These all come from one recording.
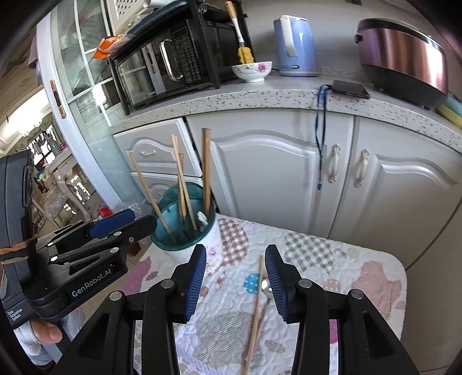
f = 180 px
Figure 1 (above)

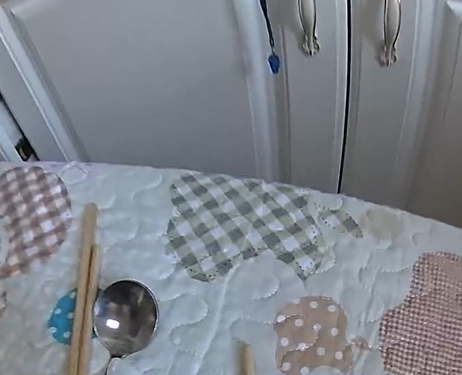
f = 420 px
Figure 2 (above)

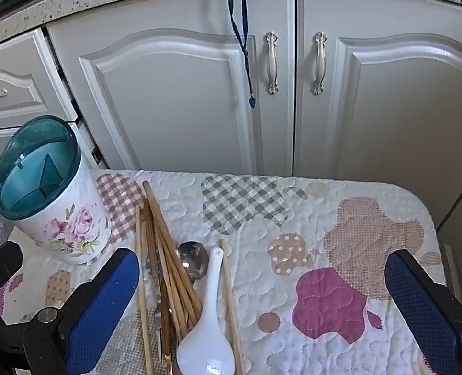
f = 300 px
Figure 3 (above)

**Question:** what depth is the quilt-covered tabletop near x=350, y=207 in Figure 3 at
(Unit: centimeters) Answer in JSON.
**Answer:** {"answer_cm": 33.2}

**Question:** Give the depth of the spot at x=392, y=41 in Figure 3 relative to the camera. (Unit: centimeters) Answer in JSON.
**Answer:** {"answer_cm": 35.7}

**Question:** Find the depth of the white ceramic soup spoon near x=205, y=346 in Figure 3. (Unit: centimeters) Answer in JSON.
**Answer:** {"answer_cm": 23.9}

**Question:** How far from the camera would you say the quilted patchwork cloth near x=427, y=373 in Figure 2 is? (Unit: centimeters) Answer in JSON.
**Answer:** {"answer_cm": 19.9}

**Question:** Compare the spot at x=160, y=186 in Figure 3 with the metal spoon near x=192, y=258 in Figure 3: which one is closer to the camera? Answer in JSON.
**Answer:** {"answer": "metal spoon near x=192, y=258 in Figure 3"}

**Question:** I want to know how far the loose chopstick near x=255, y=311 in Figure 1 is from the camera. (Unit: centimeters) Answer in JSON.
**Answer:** {"answer_cm": 26.1}

